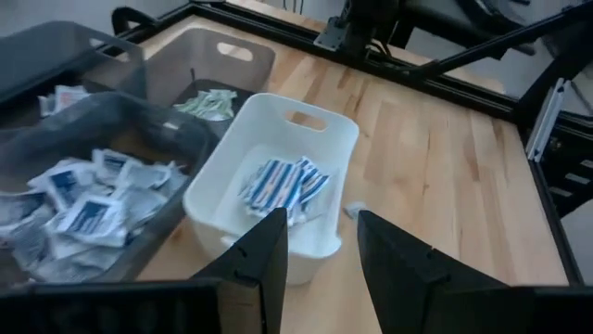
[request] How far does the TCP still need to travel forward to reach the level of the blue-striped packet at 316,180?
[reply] 24.7 centimetres ahead.
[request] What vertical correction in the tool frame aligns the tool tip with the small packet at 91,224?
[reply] It's 7.6 centimetres down.
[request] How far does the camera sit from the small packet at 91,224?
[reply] The camera is 25.7 centimetres from the small packet at 91,224.
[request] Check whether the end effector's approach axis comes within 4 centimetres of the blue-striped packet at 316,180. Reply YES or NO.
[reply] NO
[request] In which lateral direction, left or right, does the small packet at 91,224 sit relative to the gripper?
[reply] The answer is left.
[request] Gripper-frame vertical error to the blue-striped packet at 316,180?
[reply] The TCP, moving up or down in the gripper's own frame to center on the blue-striped packet at 316,180, needs to go 8.3 centimetres down.
